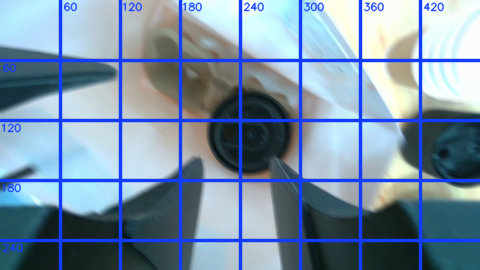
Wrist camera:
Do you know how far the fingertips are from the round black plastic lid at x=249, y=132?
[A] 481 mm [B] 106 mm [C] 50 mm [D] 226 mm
[B] 106 mm
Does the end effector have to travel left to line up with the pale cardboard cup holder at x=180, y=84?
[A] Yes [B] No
[A] Yes
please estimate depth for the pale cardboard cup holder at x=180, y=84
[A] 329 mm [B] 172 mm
[A] 329 mm
